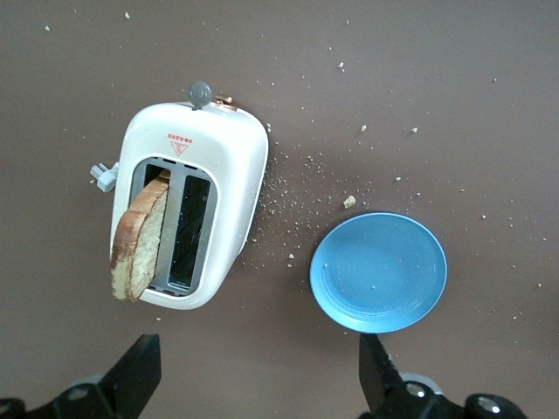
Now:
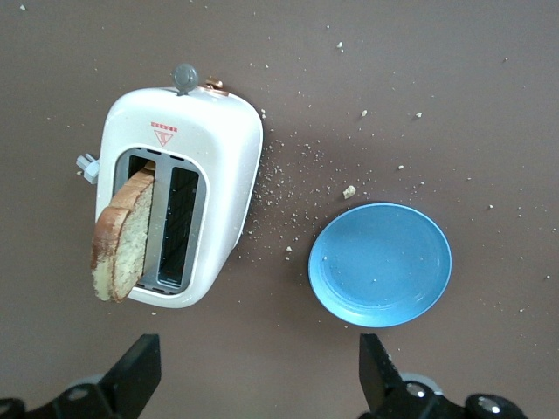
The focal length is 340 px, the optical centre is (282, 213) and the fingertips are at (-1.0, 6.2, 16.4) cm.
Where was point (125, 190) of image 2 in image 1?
[143, 196]
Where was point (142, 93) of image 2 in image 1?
[160, 108]
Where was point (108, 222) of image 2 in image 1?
[128, 225]
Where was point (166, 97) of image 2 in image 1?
[182, 111]
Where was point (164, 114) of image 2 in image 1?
[180, 127]
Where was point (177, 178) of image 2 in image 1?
[189, 186]
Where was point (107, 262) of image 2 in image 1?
[126, 261]
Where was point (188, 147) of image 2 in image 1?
[201, 158]
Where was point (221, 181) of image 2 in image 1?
[231, 189]
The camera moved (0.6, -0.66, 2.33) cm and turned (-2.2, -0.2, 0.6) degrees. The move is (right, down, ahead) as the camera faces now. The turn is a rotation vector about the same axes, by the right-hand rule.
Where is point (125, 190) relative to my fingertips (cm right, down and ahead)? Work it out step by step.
In image 1: (143, 196)
Lens distortion: small
Without the rotation = (143, 196) rotated by (2.2, 0.2, -0.6) degrees = (144, 184)
Parallax in x = 144 - 125 = 19 px
Pixels from centre = 144 - 282 = -138 px
Depth = (focal length · move right - pixels from centre · move ahead) / parallax = (340 · 0.6 - (-138) · 2.33) / 19 = (204 - (-321.54)) / 19 = 525.54 / 19 = 27.7 cm
Right of the camera = (x - centre x) · depth / focal length = (125 - 282) · 27.7 / 340 = -12.8 cm
Down from the camera = (y - centre y) · depth / focal length = (190 - 213) · 27.7 / 340 = -1.9 cm
From the fingertips = (right, down, depth) - fingertips = (-12.8, -1.9, 27.7) - (-1.0, 6.2, 16.4) = (-11.8, -8.1, 11.3) cm
If I closed now, would that point be between the fingertips? no
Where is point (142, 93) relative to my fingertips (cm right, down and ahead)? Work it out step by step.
In image 1: (160, 108)
Lens distortion: small
Without the rotation = (160, 108) rotated by (2.2, 0.2, -0.6) degrees = (159, 95)
Parallax in x = 159 - 142 = 17 px
Pixels from centre = 159 - 282 = -123 px
Depth = (focal length · move right - pixels from centre · move ahead) / parallax = (340 · 0.6 - (-123) · 2.33) / 17 = (204 - (-286.59)) / 17 = 490.59 / 17 = 28.9 cm
Right of the camera = (x - centre x) · depth / focal length = (142 - 282) · 28.9 / 340 = -11.9 cm
Down from the camera = (y - centre y) · depth / focal length = (93 - 213) · 28.9 / 340 = -10.2 cm
From the fingertips = (right, down, depth) - fingertips = (-11.9, -10.2, 28.9) - (-1.0, 6.2, 16.4) = (-10.9, -16.4, 12.5) cm
If I closed now, would that point be between the fingertips? no
